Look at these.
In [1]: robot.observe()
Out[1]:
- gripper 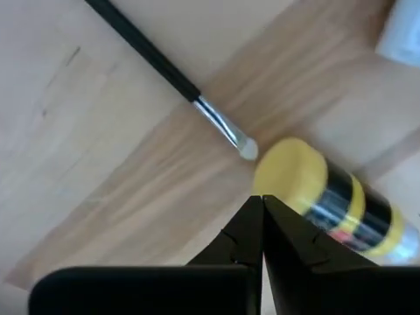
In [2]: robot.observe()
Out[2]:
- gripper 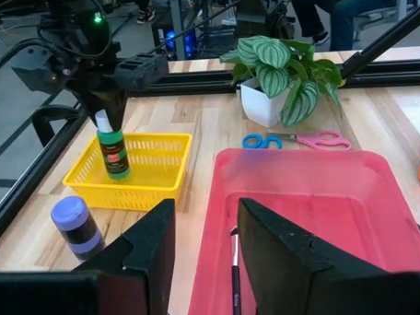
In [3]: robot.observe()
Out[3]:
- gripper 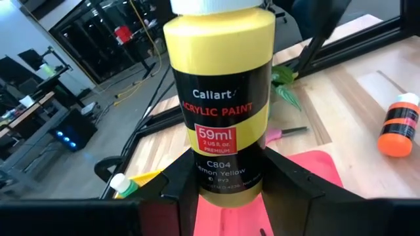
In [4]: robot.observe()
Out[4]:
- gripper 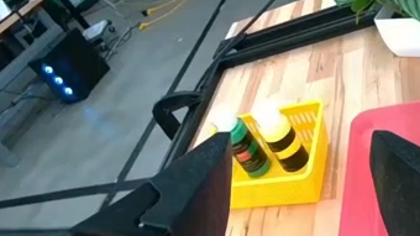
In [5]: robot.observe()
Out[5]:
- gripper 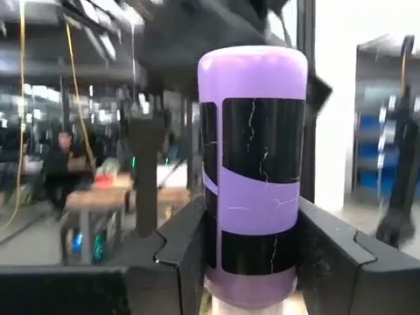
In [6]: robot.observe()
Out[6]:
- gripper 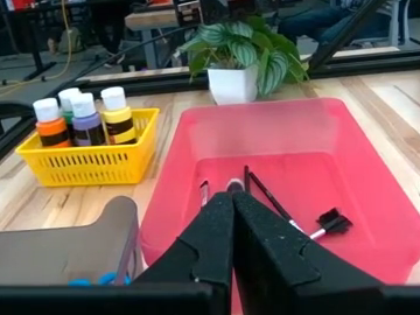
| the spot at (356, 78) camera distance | 70.7 cm |
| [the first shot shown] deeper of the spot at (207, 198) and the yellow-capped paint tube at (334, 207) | the spot at (207, 198) |
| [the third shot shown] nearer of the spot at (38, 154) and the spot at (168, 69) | the spot at (38, 154) |
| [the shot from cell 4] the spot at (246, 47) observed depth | 75.4 cm |
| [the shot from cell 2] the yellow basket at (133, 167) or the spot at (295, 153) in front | the spot at (295, 153) |
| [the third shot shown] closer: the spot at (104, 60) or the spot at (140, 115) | the spot at (140, 115) |
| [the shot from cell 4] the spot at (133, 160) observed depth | 242.7 cm |
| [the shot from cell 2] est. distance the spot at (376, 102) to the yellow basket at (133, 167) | 43.8 cm |
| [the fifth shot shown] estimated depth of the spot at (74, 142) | 459.4 cm |
